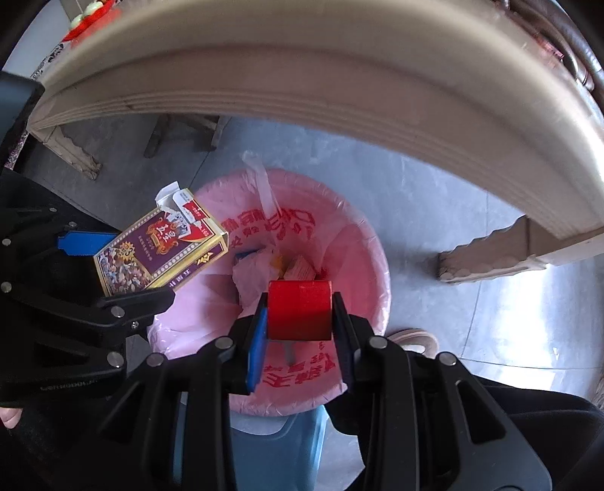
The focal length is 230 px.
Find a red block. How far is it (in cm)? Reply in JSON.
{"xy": [298, 306], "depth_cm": 10.7}
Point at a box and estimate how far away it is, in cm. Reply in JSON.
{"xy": [177, 239], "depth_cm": 13.1}
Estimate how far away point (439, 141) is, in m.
0.116
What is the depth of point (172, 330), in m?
0.217
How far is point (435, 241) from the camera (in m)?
0.492
